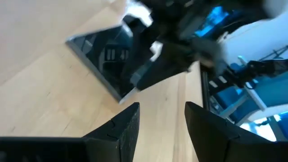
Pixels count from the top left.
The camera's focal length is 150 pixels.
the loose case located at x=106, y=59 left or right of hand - Left
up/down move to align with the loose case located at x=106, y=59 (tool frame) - Up 0.8cm
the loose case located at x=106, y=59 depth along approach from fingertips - 15.0cm
